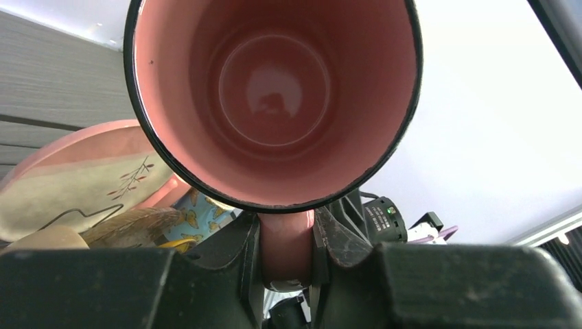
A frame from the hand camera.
Query: Distance from camera to the pink mug at (273, 102): does it exceed 0.1 metres?
Result: Yep.
Query: Camera distance of the point at (450, 129)?
Result: 0.753 metres.
Query: Please estimate how far the point at (304, 163) lies from the pink mug at (273, 102).
Result: 0.037 metres.
